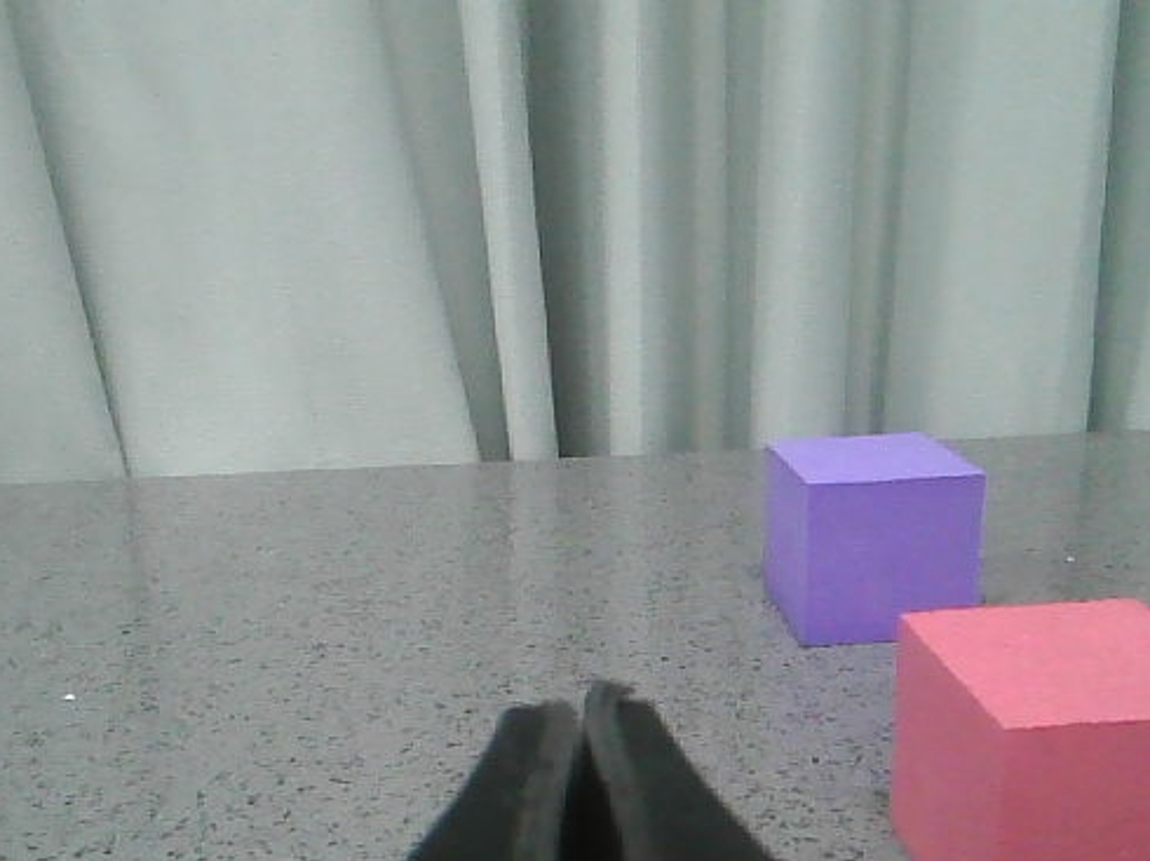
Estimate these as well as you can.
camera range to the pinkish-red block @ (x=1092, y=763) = 229 mm
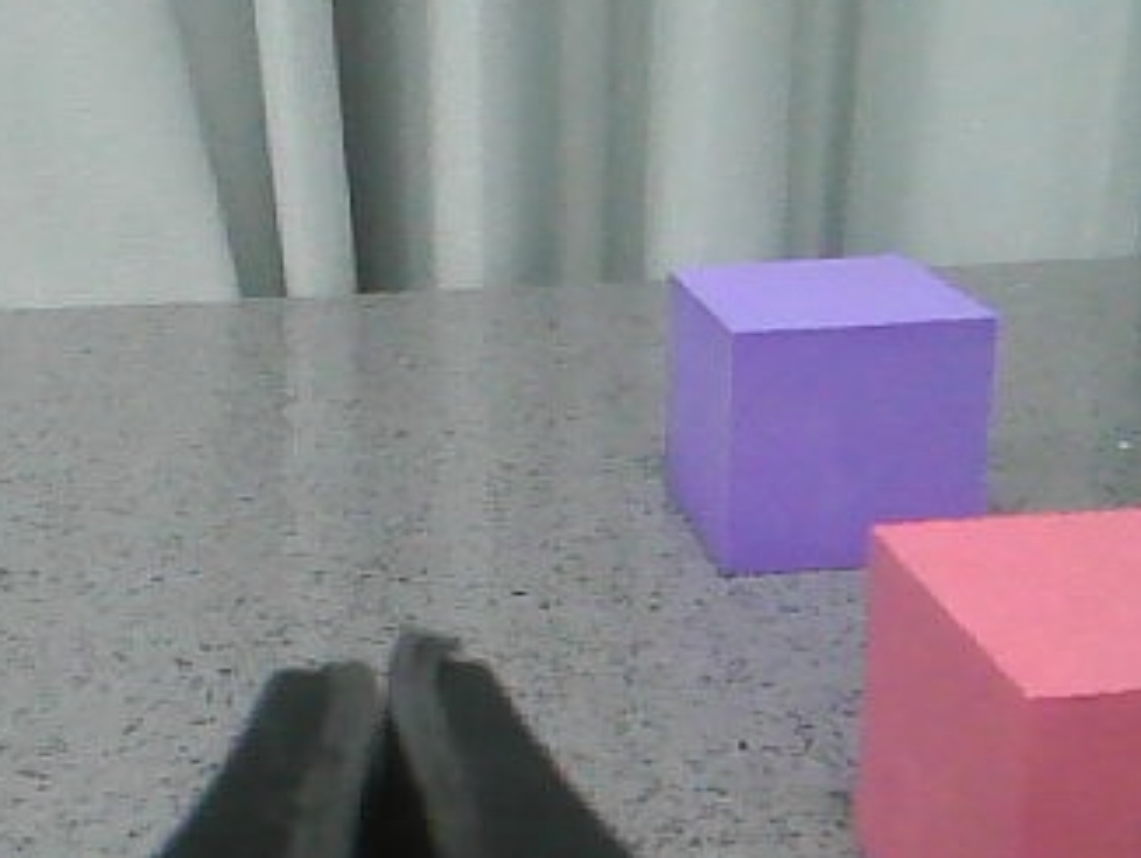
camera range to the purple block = 388 mm
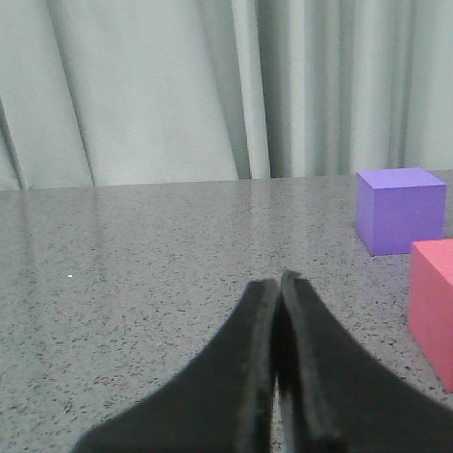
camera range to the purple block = 387 mm
